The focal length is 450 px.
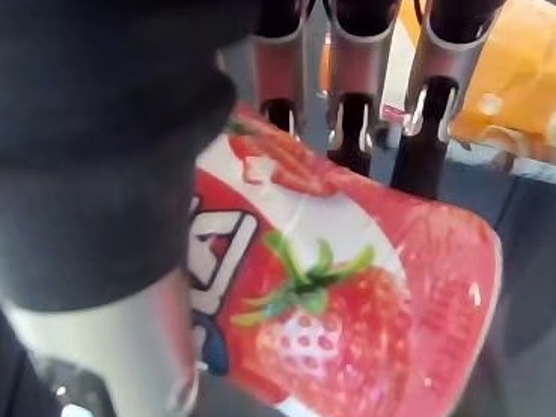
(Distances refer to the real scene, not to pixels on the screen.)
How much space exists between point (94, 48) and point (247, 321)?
0.200ft

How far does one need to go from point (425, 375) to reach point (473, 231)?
32 mm

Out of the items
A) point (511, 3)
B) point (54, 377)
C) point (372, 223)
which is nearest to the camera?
point (54, 377)

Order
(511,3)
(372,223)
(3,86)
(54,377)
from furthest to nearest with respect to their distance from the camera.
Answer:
(511,3) → (372,223) → (54,377) → (3,86)

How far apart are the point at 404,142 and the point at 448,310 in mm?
62

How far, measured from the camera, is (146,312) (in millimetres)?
68

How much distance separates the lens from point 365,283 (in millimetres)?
89

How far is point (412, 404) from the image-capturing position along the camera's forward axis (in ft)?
0.287

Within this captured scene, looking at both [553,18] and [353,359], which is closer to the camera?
[353,359]

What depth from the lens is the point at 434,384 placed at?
0.087 metres

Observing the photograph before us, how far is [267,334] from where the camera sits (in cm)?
9.0

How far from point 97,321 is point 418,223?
6.4 centimetres

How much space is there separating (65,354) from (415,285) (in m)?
0.063

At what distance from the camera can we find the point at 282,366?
90 millimetres

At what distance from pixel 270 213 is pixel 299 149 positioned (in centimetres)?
2.0

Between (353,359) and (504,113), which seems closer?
(353,359)

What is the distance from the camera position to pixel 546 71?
187 millimetres

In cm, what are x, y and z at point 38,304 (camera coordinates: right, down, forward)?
(-3.3, 1.3, 6.3)

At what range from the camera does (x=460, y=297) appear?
0.294 feet

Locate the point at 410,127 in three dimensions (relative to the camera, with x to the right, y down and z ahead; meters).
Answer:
(0.040, -0.024, 0.135)

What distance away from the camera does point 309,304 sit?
0.089 meters

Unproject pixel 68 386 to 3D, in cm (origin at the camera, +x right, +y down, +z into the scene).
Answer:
(-3.3, 2.8, 7.2)

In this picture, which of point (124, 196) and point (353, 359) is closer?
point (124, 196)
